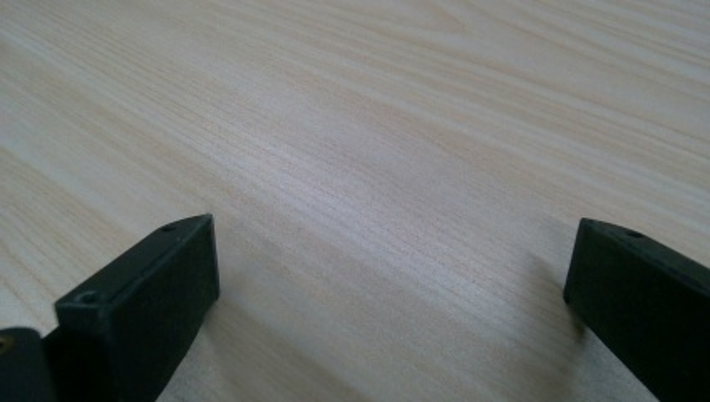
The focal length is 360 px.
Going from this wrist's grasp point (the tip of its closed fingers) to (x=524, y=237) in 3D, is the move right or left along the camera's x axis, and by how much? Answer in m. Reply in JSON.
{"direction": "right", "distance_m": 0.041}

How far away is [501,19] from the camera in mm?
145

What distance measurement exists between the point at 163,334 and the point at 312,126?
0.262ft

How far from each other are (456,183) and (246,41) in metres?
0.097

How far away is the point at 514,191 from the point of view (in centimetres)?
11.2

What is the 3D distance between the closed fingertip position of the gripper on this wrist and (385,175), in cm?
1.7

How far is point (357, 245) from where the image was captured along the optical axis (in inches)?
4.12

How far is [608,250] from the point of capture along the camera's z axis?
7.4 centimetres

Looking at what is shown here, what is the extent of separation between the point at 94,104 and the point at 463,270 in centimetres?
13.6

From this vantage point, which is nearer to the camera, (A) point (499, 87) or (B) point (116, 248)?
(B) point (116, 248)

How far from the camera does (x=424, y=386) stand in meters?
0.089

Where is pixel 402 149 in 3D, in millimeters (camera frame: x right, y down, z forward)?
(16, -17, 119)

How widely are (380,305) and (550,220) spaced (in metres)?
0.057

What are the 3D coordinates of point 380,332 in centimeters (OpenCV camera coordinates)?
(0.7, 3.4, 9.4)

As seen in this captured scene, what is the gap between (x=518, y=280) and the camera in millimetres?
100

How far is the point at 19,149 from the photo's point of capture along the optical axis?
0.394 ft

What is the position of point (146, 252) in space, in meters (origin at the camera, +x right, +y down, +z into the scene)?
(-0.037, 0.009, 0.065)

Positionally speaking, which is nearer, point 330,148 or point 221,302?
point 221,302

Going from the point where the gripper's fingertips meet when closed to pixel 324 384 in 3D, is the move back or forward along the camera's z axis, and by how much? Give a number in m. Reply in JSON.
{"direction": "back", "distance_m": 0.023}

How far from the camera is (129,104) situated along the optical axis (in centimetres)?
12.8

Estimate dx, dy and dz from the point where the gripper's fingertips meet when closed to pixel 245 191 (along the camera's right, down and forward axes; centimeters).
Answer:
(-4.3, -1.1, 0.0)

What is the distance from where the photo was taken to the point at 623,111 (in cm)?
12.4

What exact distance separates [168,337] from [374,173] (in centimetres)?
7.2

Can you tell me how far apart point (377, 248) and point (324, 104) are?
5.5 centimetres

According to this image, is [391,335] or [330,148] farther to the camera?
[330,148]
